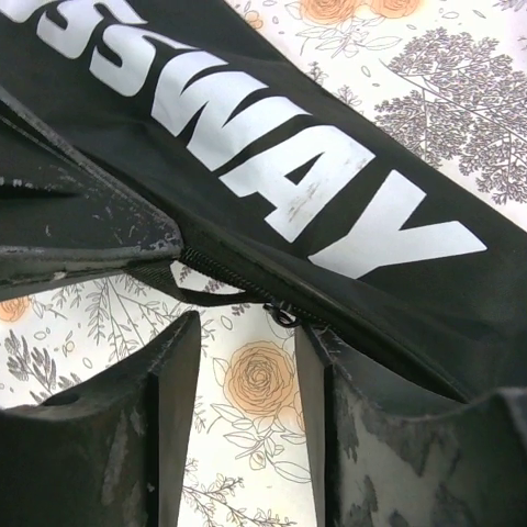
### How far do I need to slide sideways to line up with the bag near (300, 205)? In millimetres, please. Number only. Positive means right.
22

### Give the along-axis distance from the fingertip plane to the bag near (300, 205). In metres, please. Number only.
0.047

